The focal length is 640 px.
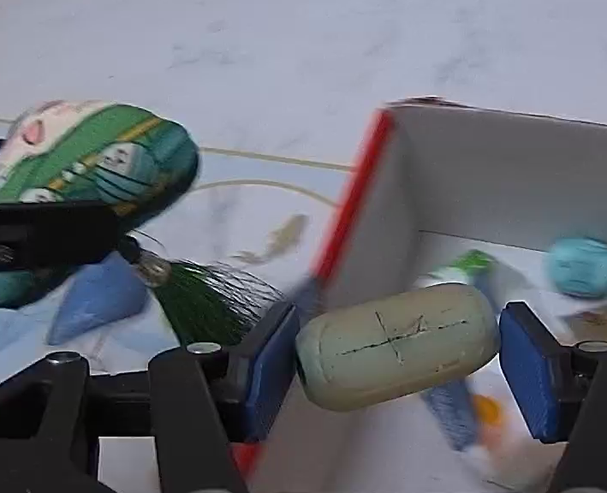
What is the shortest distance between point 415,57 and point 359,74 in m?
0.043

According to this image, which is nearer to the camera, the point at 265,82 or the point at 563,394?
the point at 563,394

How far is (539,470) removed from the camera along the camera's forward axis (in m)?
0.243

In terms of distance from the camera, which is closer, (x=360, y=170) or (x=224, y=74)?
(x=360, y=170)

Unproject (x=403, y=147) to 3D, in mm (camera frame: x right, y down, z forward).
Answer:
(49, -48, 309)

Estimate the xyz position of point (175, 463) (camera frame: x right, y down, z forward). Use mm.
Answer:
(-15, 25, 70)

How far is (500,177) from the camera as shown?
0.302 m

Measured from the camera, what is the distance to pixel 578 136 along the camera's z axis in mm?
258

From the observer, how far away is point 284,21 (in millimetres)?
514

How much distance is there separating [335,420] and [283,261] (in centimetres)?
12.2

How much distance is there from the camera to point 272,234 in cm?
40.6

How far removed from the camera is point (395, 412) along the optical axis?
324mm

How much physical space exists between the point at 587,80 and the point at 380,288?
0.710 ft

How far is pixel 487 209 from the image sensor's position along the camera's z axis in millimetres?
329

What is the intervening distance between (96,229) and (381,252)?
6.80 inches

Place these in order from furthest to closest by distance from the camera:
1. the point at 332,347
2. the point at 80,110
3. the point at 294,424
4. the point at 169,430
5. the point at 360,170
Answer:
the point at 360,170 > the point at 294,424 > the point at 80,110 > the point at 332,347 > the point at 169,430

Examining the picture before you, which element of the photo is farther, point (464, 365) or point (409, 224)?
point (409, 224)

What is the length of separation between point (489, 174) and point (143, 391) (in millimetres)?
246

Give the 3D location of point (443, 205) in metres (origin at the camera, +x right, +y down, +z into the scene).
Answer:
(0.075, -0.022, 0.340)

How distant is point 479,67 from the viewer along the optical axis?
428mm

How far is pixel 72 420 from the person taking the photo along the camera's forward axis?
7.7 cm

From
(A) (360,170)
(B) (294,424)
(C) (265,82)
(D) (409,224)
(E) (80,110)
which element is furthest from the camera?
(C) (265,82)
